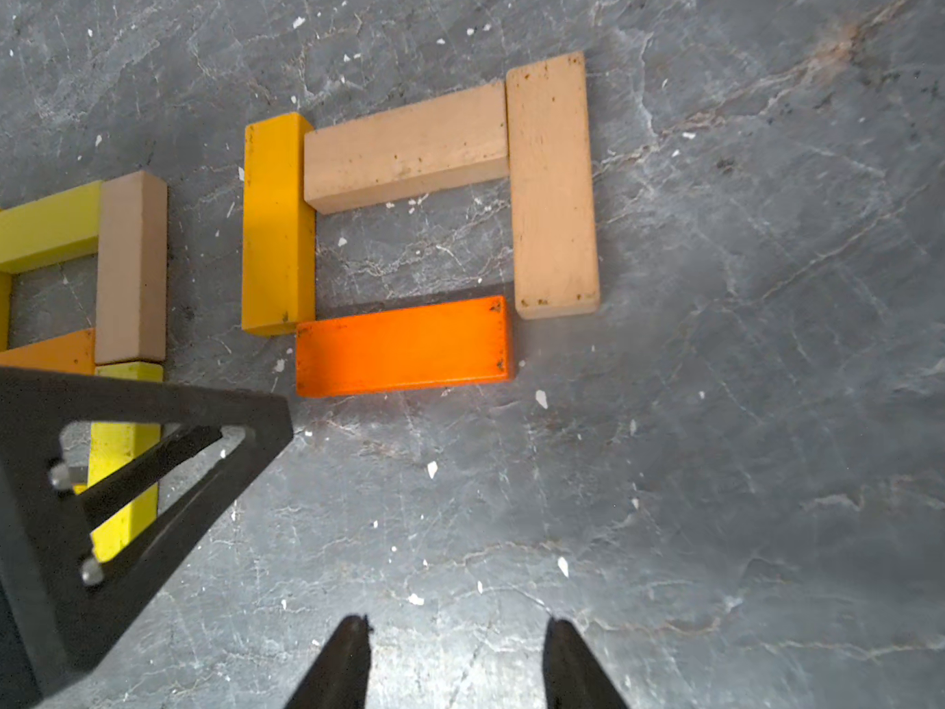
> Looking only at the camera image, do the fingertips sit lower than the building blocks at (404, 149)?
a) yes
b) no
a
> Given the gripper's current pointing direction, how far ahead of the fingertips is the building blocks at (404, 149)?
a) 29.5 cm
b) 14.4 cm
b
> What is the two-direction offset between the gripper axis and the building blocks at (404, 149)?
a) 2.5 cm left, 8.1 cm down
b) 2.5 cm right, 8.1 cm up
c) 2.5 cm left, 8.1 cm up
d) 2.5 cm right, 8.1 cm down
c
